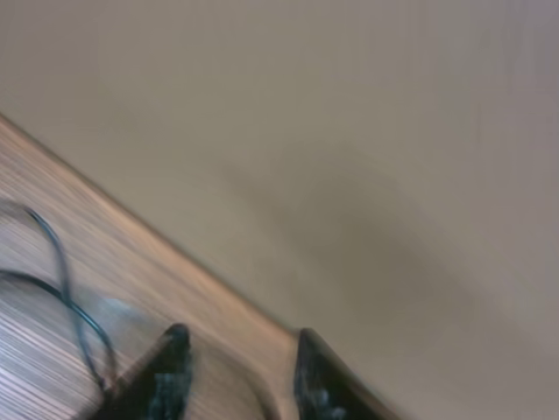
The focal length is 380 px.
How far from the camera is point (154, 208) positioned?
0.834 feet

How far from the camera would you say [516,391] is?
23.8 cm

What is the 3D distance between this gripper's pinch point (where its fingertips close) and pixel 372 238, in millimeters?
130

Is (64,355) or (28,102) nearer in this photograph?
(64,355)

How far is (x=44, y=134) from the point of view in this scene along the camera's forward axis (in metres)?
0.247

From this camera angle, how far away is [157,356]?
7.2cm

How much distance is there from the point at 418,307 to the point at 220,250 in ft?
0.419

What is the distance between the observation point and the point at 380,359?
0.268m

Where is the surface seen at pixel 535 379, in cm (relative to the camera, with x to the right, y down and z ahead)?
(14.7, 9.8, 22.9)

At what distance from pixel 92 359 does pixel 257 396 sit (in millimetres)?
109

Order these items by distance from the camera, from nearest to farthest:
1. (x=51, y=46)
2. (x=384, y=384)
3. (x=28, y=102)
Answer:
(x=51, y=46) → (x=28, y=102) → (x=384, y=384)

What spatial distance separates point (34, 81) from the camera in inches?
8.72

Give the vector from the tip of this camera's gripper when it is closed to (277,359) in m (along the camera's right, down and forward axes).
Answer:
(0.007, 0.073, 0.176)

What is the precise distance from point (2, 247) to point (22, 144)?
80 mm

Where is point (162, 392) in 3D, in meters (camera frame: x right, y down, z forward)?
(-0.021, 0.033, 0.067)

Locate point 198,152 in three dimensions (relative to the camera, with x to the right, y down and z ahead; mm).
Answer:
(-46, -32, 210)

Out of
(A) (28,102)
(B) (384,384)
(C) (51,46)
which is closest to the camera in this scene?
(C) (51,46)

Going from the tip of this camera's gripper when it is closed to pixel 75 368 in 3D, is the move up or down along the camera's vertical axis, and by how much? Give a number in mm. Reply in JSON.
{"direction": "down", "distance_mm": 57}

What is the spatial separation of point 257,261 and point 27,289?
142mm

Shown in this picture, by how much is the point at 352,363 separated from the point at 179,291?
0.139 m

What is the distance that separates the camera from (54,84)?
8.54 inches

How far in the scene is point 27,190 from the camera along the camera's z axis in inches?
9.48

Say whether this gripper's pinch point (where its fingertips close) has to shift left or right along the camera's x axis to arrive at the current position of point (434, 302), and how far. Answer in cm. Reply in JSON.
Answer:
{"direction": "right", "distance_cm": 9.6}

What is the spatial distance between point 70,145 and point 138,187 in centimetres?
5.5

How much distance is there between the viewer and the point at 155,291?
9.90 inches

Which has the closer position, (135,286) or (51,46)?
(51,46)

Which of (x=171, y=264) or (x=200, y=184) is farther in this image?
(x=171, y=264)
